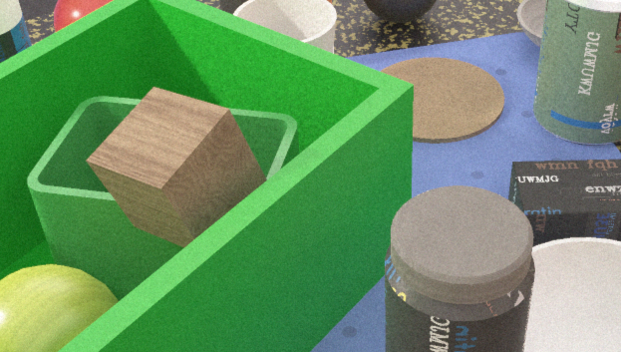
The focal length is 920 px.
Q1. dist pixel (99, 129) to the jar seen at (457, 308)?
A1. approx 275mm

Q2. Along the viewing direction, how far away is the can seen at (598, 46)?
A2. 567mm.

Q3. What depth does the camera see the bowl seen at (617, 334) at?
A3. That's 491mm.

